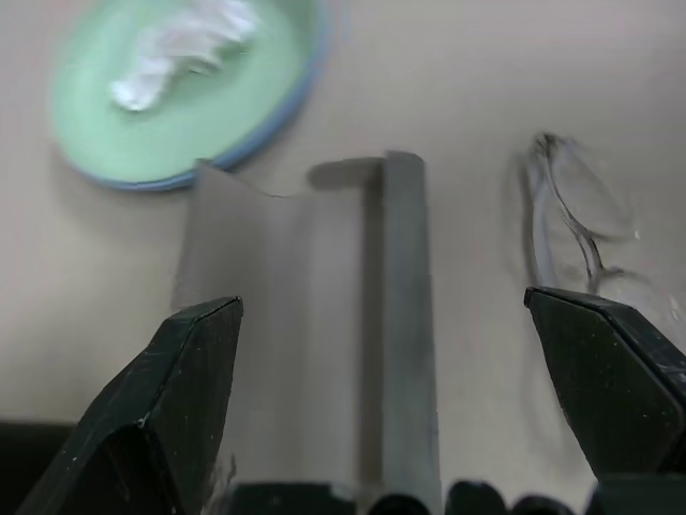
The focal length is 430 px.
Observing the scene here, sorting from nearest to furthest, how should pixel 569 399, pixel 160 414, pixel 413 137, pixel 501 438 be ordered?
pixel 160 414 → pixel 569 399 → pixel 501 438 → pixel 413 137

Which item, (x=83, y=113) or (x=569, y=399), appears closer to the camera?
(x=569, y=399)

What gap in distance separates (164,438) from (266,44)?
0.845ft

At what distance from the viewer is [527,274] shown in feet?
0.618

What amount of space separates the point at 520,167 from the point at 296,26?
16.1cm

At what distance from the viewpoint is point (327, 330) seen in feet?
0.644

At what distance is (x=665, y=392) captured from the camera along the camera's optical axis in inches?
2.40

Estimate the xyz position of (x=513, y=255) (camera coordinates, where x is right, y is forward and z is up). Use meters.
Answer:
(0.078, 0.193, 0.002)

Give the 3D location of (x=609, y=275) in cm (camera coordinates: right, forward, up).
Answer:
(11.4, 17.9, -0.6)

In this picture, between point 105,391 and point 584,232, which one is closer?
point 105,391

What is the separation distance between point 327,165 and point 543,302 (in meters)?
0.154

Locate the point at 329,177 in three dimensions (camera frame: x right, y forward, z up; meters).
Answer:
(-0.007, 0.225, 0.044)

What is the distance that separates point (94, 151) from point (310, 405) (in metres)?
0.217

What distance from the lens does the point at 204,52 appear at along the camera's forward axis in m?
0.271

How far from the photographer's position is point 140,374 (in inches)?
2.52

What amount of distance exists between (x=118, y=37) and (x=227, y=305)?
289 mm

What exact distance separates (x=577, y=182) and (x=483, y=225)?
0.153ft

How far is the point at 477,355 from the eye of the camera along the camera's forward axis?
18.0 cm

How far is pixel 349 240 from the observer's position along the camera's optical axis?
210 mm

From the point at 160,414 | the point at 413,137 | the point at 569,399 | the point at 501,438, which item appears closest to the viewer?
the point at 160,414

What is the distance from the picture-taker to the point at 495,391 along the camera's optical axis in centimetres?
17.3

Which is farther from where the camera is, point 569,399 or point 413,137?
point 413,137

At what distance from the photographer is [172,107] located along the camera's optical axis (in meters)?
0.269
